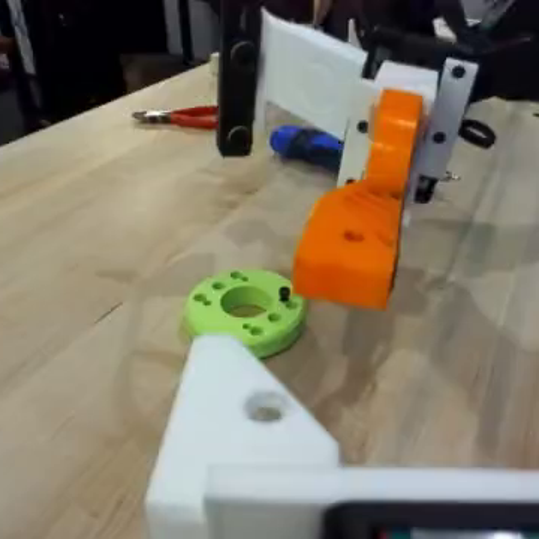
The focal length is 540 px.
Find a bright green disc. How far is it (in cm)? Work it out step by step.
Position in the image: (237, 307)
Edge pixels: (192, 291), (301, 326)
Span in the image = sqrt((301 - 192)**2 + (326 - 291)**2) = 114 px
Real span ~ 8.9 cm
Distance from the camera = focal length * real span / span in the image = 540 * 8.9 / 114 = 42.2 cm
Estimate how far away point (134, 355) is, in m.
0.386
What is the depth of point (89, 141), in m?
0.672
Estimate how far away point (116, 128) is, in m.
0.713
